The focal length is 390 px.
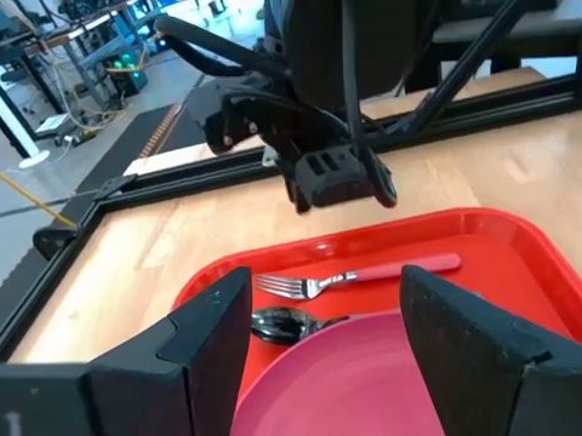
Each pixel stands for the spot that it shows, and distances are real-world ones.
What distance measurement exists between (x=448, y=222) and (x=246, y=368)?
0.240 m

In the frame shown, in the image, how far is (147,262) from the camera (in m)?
0.505

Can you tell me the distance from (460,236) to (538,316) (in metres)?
0.109

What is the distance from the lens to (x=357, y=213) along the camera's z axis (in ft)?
1.530

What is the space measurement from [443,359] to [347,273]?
0.305 meters

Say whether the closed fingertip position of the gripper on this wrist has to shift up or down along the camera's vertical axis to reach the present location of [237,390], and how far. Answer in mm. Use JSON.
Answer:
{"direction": "down", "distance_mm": 20}

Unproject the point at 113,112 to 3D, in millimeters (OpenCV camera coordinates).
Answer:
(-2011, -1199, 4419)

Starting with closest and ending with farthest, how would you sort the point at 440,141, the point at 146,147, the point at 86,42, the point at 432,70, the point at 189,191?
the point at 440,141 → the point at 189,191 → the point at 432,70 → the point at 146,147 → the point at 86,42

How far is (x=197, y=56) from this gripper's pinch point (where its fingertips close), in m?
0.208

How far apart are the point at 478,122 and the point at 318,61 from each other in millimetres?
416

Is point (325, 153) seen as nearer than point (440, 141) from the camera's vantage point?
Yes

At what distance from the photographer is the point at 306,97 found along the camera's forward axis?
201 millimetres

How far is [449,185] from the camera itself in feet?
1.509

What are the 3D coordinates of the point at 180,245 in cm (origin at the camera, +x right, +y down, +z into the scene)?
(-14.6, 3.6, 51.4)

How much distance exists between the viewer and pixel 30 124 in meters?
4.205

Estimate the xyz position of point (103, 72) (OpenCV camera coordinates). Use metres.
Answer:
(-2.232, -1.739, 4.647)

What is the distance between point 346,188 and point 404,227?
181 mm

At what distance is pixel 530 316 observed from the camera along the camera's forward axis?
11.94 inches

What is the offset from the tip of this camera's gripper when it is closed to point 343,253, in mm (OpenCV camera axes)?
(46, 18, 307)

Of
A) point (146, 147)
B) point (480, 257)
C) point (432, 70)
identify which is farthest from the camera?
point (146, 147)

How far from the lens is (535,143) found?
47.9cm

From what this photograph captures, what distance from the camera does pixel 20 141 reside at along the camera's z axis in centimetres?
388.2

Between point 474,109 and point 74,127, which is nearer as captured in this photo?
point 474,109

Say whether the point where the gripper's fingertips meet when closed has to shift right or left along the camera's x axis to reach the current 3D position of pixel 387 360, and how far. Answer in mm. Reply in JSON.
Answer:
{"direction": "right", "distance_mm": 64}

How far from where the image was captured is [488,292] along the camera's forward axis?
331mm

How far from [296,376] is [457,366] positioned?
242 millimetres

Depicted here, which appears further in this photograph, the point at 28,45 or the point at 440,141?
the point at 28,45
